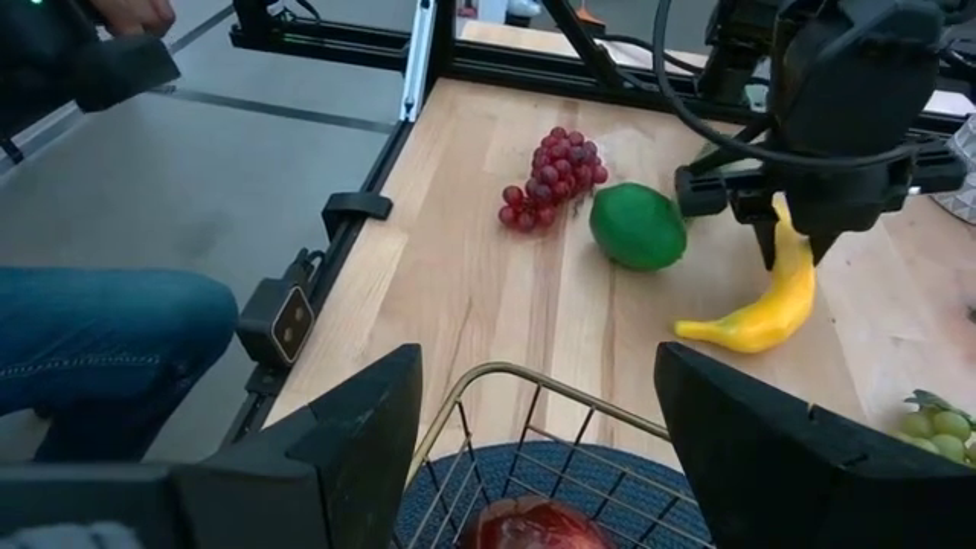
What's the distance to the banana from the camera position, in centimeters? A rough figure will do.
Approx. 37 centimeters
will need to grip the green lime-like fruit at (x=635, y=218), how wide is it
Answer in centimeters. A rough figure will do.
Approx. 8 centimeters
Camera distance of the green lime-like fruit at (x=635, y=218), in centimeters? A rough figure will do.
Approx. 40 centimeters
